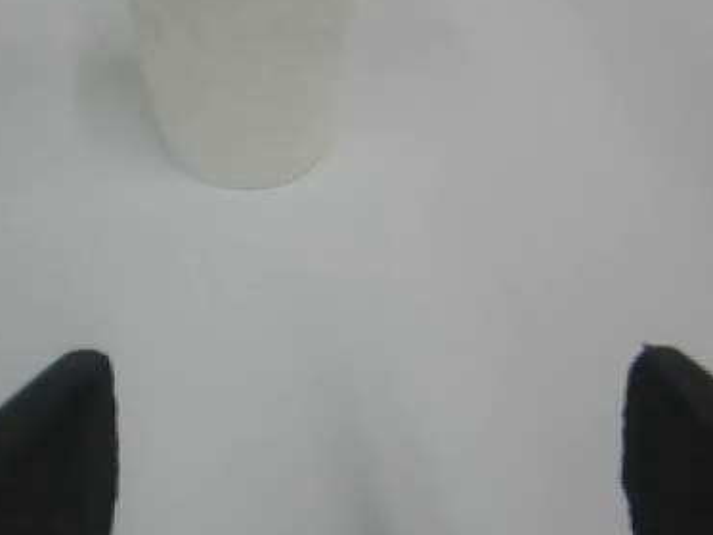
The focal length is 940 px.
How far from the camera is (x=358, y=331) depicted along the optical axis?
24.8cm

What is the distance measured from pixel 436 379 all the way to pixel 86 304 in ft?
0.305

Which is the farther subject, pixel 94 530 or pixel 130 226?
pixel 130 226

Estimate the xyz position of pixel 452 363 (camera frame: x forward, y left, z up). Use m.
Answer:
(0.243, -0.024, -0.024)

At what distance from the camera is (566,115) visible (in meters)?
0.313

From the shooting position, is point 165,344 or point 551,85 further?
point 551,85

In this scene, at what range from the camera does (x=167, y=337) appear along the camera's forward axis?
244mm

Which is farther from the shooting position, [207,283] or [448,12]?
[448,12]

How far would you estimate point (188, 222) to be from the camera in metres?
0.271

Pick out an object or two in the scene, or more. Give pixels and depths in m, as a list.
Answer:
- paper cup (239,2): 0.220 m

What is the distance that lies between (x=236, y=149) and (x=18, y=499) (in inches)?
7.16

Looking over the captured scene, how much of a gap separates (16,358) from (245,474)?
6.6cm

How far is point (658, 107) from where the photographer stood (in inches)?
12.55

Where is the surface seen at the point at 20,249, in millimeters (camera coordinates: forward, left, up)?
(260, 92, 5)

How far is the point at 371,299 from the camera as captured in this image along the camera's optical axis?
256mm

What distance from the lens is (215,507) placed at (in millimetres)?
214

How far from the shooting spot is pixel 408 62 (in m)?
0.328

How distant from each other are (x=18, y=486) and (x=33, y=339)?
0.512ft
